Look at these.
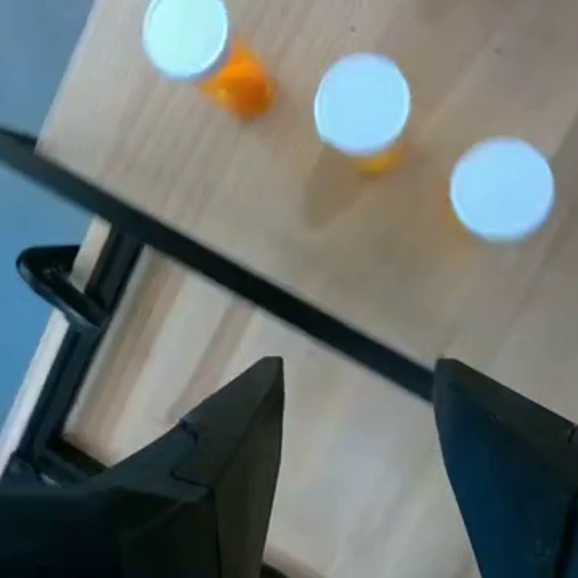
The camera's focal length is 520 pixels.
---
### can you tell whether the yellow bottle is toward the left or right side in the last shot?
left

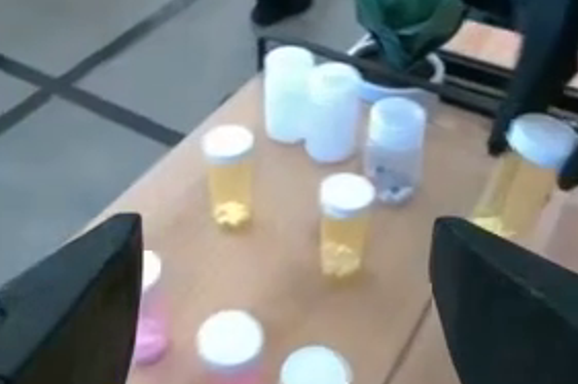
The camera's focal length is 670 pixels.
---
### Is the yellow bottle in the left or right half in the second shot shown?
right

